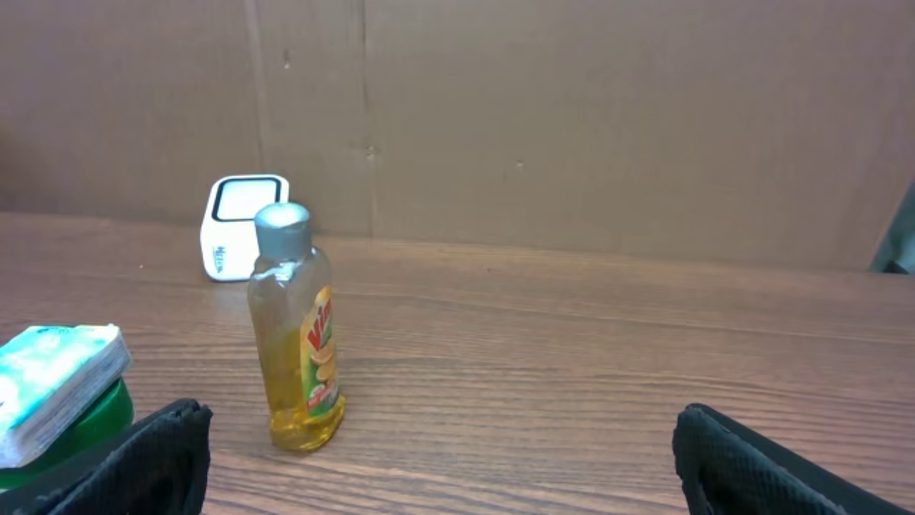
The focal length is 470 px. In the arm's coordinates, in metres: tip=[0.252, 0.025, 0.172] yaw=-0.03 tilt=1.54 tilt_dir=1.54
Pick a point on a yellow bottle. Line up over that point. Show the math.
Yellow bottle: pixel (290, 278)
Spot straight below the gripper: below the picture
Error right in the picture: about -0.094 m
Error up in the picture: about 0.166 m
Picture right, in the arm's axes = (cos(yaw), sin(yaw)) = (cos(-0.03), sin(-0.03)) = (1.000, -0.030)
Picture up, in the arm's axes = (-sin(yaw), cos(yaw)) = (0.030, 1.000)
Move = error right * picture right + error up * picture up = -0.094 * (1.000, -0.030) + 0.166 * (0.030, 1.000) = (-0.089, 0.169) m
Target = tip + move = (0.252, 0.025) + (-0.089, 0.169) = (0.163, 0.194) m
Distance to move = sqrt((-0.089)^2 + 0.169^2) = 0.191 m
Already lined up (within 0.02 m)? 0.191 >= 0.02, so no
